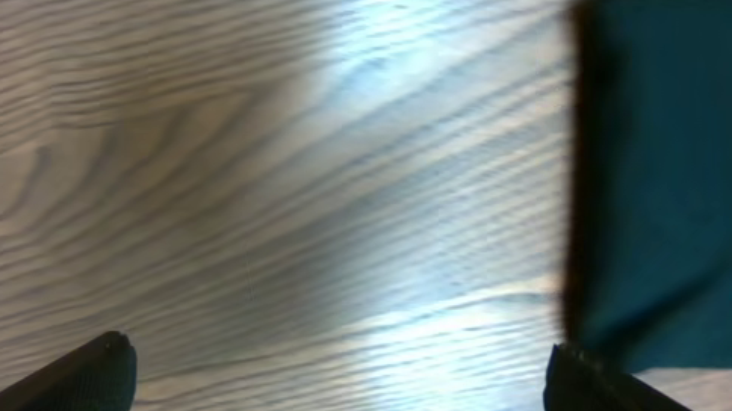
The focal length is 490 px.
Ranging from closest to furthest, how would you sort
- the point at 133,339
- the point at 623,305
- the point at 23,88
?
the point at 23,88 → the point at 133,339 → the point at 623,305

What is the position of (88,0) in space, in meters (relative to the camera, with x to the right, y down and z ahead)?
(-0.111, -0.082, 0.187)

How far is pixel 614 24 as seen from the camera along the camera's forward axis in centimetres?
21.0

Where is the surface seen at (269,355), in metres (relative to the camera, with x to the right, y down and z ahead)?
(-0.048, 0.074, 0.243)

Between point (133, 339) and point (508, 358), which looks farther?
point (508, 358)

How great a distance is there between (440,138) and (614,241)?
3.96 inches

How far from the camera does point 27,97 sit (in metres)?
0.195

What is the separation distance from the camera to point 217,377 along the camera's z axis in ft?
0.799

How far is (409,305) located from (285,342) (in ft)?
0.207

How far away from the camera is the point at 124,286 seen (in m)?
0.224

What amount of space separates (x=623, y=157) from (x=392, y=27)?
122 millimetres

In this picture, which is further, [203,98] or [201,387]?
[201,387]

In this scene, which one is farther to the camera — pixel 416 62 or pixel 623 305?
pixel 623 305

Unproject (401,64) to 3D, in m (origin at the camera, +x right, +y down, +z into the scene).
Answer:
(0.015, -0.060, 0.207)

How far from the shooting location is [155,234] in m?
0.218

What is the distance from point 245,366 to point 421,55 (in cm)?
17.0

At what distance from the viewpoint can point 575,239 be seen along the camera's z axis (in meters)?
0.241

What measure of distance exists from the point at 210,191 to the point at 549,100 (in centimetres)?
15.5

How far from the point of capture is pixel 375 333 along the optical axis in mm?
245

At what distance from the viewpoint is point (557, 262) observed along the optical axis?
0.244 m

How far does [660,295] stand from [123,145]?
26.6cm

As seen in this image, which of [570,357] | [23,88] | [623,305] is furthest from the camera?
[623,305]

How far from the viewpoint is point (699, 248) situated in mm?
248
